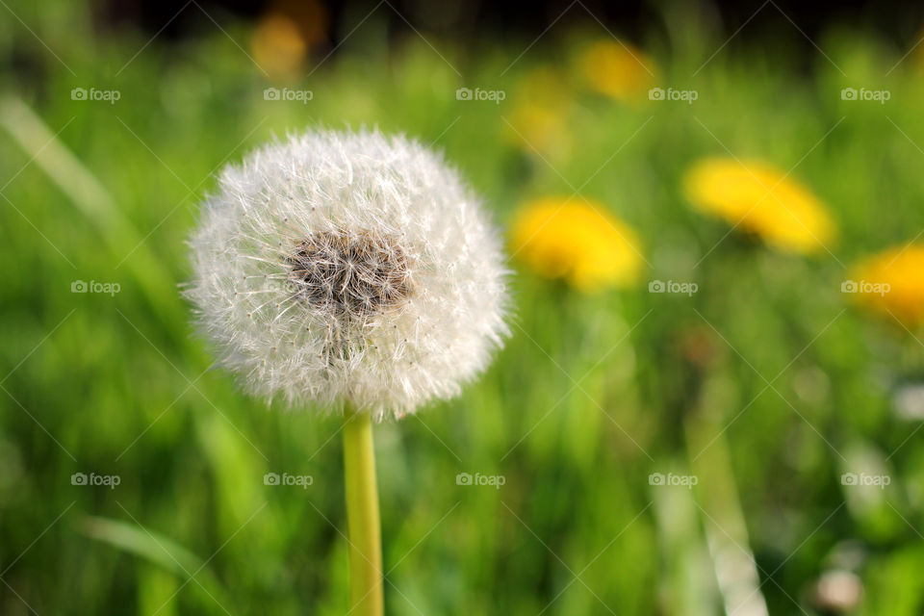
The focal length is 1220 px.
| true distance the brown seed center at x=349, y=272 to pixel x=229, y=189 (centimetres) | 2.3 |
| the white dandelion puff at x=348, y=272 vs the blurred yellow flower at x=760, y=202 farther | blurred yellow flower |
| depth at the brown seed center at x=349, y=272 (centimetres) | 16.9 |
